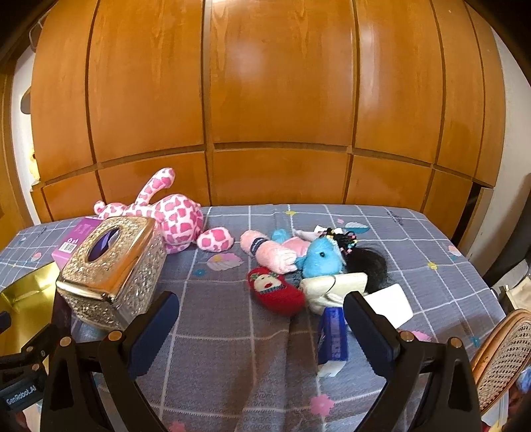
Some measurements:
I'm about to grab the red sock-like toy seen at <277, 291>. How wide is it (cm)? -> It measures about 5.1 centimeters.
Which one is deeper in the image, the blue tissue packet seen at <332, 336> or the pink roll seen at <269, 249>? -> Probably the pink roll.
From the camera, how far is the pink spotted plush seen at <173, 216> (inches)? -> About 12.1 inches.
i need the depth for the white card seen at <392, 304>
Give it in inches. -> Approximately 8.2 inches.
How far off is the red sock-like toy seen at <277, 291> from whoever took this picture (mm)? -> Depth: 269 millimeters.
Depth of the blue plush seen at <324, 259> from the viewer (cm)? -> About 29.4 centimeters.
